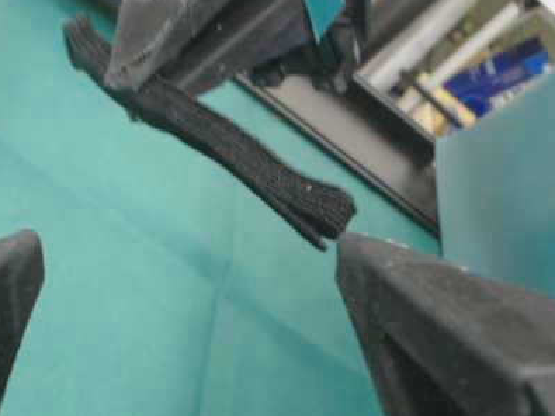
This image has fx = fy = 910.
Measured in 3D, the distance from the spot at 406,328 to the spot at 31,153 is 0.454 m.
Ranking the spot at 469,61 and the spot at 205,65 by depth, the farther comes out as the spot at 469,61.
From the viewpoint of this photo, the spot at 530,35 is 2.878 m away.
The distance from the camera to the spot at 31,153 is 0.541 m.
Between the spot at 418,56 and the spot at 527,93, the nearer to the camera turns out to be the spot at 527,93.
By my estimate, the spot at 406,328 is 0.120 m from the camera.
